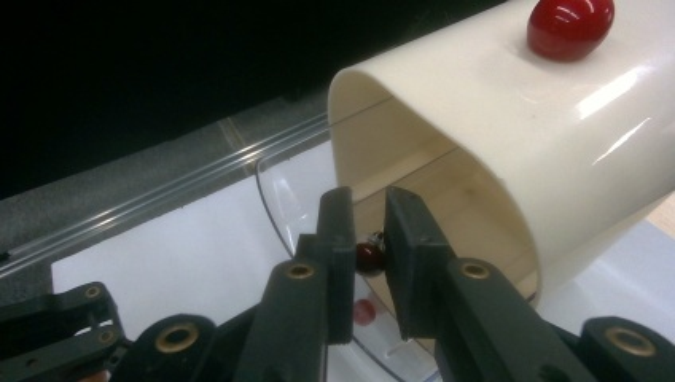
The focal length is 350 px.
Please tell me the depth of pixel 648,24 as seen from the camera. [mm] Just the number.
134
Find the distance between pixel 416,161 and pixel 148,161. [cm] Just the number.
125.0
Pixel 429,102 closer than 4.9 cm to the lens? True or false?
False.
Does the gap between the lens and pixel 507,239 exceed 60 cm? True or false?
False.
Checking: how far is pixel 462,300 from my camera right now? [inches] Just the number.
2.4
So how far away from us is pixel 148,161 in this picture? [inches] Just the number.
49.2
